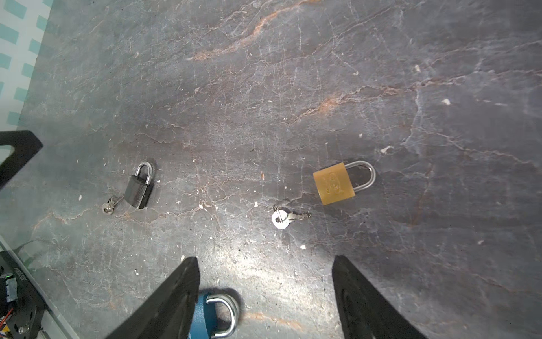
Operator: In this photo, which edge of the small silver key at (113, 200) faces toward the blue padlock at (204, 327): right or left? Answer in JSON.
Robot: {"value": "right"}
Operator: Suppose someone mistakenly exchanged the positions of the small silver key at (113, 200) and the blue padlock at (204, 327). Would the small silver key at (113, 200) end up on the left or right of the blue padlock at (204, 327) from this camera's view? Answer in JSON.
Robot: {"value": "right"}
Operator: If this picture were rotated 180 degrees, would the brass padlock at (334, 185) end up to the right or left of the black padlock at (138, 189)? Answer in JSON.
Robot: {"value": "left"}
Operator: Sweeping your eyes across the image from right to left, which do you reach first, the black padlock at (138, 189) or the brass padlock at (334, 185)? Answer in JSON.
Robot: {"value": "the brass padlock"}
